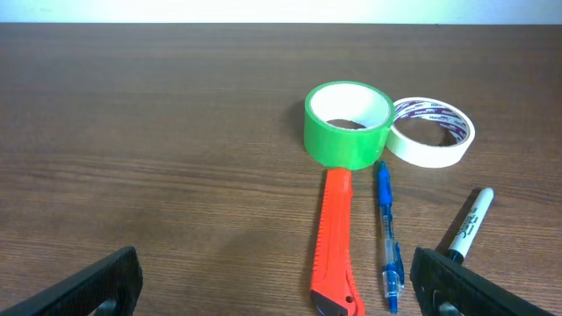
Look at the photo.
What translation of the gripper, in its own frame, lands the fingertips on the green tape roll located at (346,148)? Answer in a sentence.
Move 64 mm right, 35 mm down and 180 mm forward.
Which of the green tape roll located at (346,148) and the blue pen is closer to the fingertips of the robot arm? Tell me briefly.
Should be the blue pen.
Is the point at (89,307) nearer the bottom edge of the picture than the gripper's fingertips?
Yes.
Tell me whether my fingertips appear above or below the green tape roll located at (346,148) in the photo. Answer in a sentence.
In the photo, the fingertips are below the green tape roll located at (346,148).
